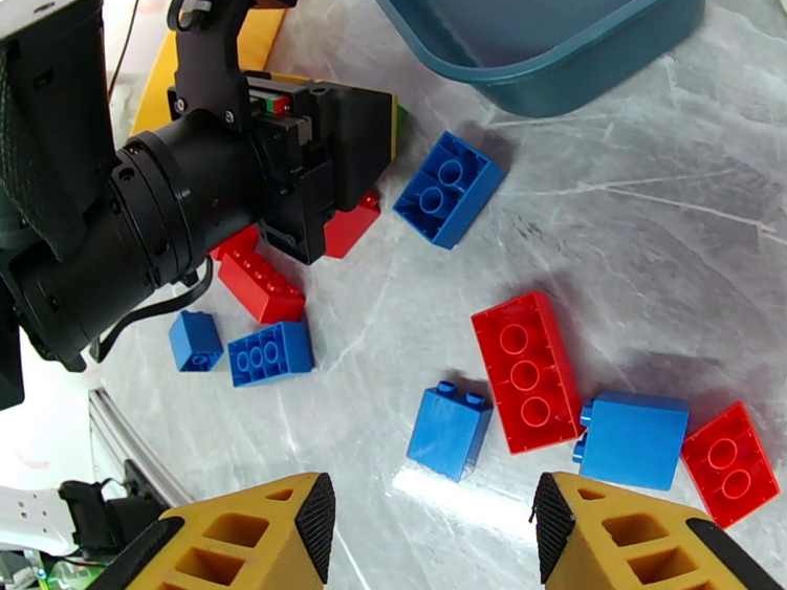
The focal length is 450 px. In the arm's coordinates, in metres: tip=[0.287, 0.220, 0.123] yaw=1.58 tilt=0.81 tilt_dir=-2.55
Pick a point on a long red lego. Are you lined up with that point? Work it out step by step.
Long red lego: pixel (519, 339)
Spot straight below the gripper: (553, 426)
Error right in the image ≈ -0.016 m
Error up in the image ≈ 0.037 m
Image right, in the arm's axes = (cos(yaw), sin(yaw)) = (cos(1.58), sin(1.58)) = (-0.009, 1.000)
Image up, in the arm's axes = (-sin(yaw), cos(yaw)) = (-1.000, -0.009)
Move = error right × image right + error up × image up = -0.016 × (-0.009, 1.000) + 0.037 × (-1.000, -0.009) = (-0.037, -0.016) m
New position = tip + move = (0.287, 0.220) + (-0.037, -0.016) = (0.250, 0.204) m
Distance to move = √((-0.037)² + (-0.016)²) = 0.040 m
Lined up (within 0.02 m)? 0.040 ≥ 0.02, so no
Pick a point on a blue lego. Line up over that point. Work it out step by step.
Blue lego: pixel (452, 420)
Spot straight below the gripper: (553, 426)
Error right in the image ≈ -0.049 m
Error up in the image ≈ -0.001 m
Image right, in the arm's axes = (cos(yaw), sin(yaw)) = (cos(1.58), sin(1.58)) = (-0.009, 1.000)
Image up, in the arm's axes = (-sin(yaw), cos(yaw)) = (-1.000, -0.009)
Move = error right × image right + error up × image up = -0.049 × (-0.009, 1.000) + (-0.001) × (-1.000, -0.009) = (0.001, -0.049) m
New position = tip + move = (0.287, 0.220) + (0.001, -0.049) = (0.288, 0.171) m
Distance to move = √(0.001² + (-0.049)²) = 0.049 m
Lined up already (within 0.02 m)? 0.049 ≥ 0.02, so no
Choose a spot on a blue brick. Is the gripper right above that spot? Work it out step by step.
Blue brick: pixel (458, 179)
Spot straight below the gripper: (553, 426)
Error right in the image ≈ -0.039 m
Error up in the image ≈ 0.111 m
Image right, in the arm's axes = (cos(yaw), sin(yaw)) = (cos(1.58), sin(1.58)) = (-0.009, 1.000)
Image up, in the arm's axes = (-sin(yaw), cos(yaw)) = (-1.000, -0.009)
Move = error right × image right + error up × image up = -0.039 × (-0.009, 1.000) + 0.111 × (-1.000, -0.009) = (-0.111, -0.040) m
New position = tip + move = (0.287, 0.220) + (-0.111, -0.040) = (0.176, 0.180) m
Distance to move = √((-0.111)² + (-0.040)²) = 0.118 m
Lined up (within 0.02 m)? 0.118 ≥ 0.02, so no
